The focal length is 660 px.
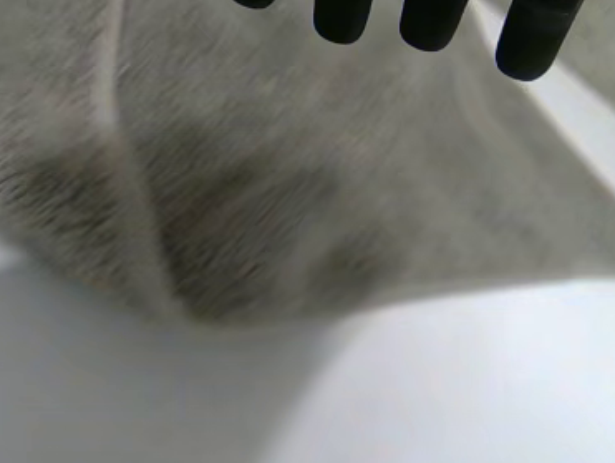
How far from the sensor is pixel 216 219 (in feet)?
0.680

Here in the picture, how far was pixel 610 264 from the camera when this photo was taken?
0.358 m

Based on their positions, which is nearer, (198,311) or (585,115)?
(198,311)

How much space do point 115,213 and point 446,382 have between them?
0.392 feet

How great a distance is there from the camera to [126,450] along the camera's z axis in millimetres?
141

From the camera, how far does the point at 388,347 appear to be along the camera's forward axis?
0.213 meters

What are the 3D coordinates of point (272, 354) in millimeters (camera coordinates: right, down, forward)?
(-10, 35, 183)

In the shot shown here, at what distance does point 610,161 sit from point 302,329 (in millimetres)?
371

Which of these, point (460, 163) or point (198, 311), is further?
point (460, 163)

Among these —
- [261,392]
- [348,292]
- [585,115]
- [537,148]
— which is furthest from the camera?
[585,115]

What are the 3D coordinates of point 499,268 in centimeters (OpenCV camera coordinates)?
(8.1, 1.6, 28.8)

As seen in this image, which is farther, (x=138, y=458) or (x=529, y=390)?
(x=529, y=390)

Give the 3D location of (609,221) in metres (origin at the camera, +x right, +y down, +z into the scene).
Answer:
(0.176, -0.006, 0.406)

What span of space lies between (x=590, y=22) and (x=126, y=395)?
57.4 cm

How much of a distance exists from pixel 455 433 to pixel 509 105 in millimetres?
279

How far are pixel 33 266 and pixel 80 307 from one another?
1.6 centimetres

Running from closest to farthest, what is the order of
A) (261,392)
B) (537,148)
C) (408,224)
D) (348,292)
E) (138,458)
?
1. (138,458)
2. (261,392)
3. (348,292)
4. (408,224)
5. (537,148)

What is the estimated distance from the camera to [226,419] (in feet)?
0.529

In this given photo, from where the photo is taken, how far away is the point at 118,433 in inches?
5.58

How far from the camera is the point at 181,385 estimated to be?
0.523ft

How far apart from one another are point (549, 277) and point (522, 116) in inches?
6.30

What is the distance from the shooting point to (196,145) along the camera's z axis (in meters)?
0.226

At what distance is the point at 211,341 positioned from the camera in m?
0.174
